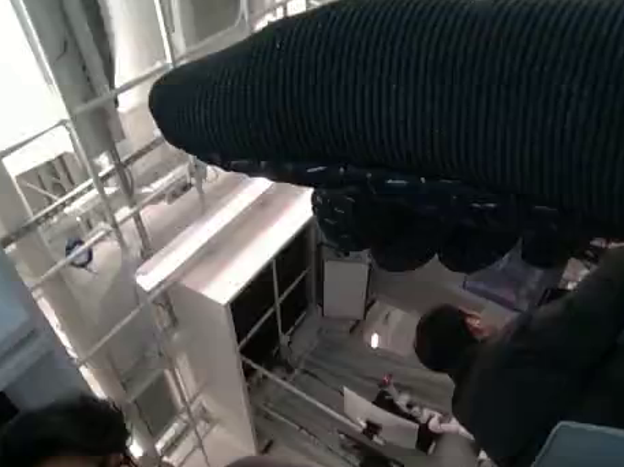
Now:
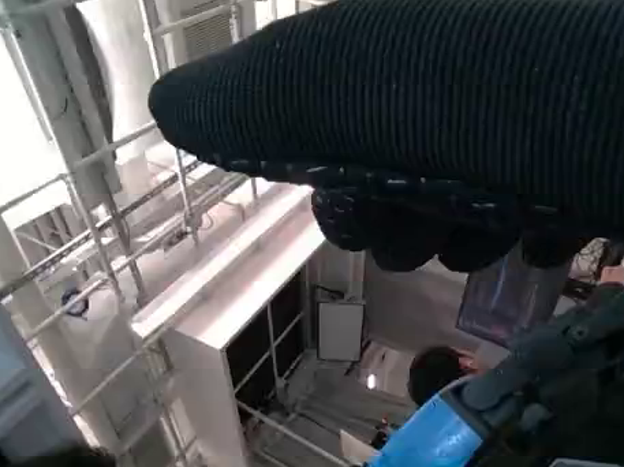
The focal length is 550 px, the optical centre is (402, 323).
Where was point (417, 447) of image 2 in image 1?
moved
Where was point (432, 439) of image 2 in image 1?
moved
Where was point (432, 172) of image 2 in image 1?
on the gripper
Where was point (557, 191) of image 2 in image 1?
on the gripper
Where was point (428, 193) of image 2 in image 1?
on the gripper
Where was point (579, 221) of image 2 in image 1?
on the gripper
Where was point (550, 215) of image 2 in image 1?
on the gripper
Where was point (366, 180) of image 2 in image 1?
on the gripper
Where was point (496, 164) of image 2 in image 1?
on the gripper
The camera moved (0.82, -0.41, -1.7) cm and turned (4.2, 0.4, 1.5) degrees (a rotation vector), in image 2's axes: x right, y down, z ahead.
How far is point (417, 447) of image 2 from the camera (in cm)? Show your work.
In image 1: it moved, so can't triangulate
Depth by eye ≈ 21.5 cm
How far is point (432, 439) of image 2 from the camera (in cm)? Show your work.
In image 1: it moved, so can't triangulate
Depth by eye ≈ 21.3 cm
